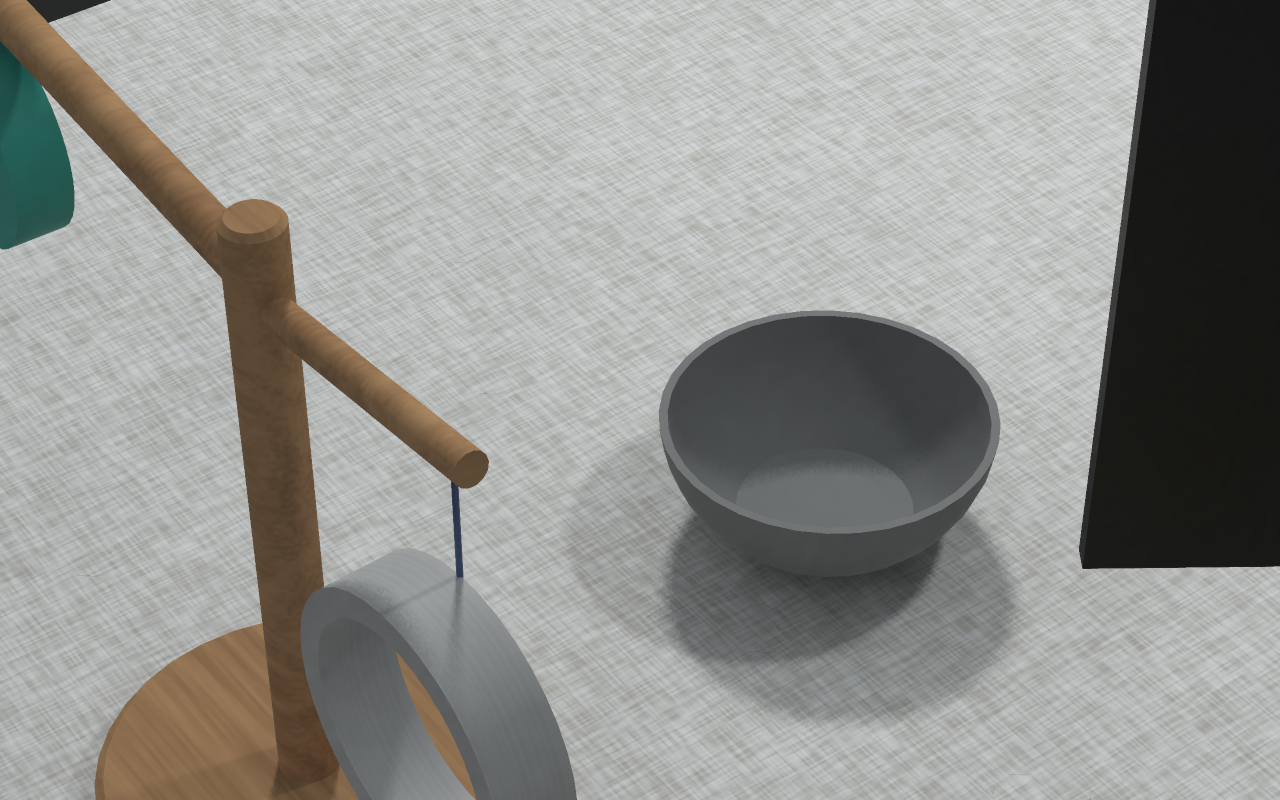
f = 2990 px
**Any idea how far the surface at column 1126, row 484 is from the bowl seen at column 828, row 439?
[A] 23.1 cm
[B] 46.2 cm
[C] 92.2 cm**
A

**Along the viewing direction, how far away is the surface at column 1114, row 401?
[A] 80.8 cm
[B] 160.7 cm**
A

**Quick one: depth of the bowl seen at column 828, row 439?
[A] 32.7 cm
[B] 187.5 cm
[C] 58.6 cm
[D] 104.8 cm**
D

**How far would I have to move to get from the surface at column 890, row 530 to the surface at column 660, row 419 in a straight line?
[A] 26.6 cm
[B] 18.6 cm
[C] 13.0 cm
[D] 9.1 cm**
D

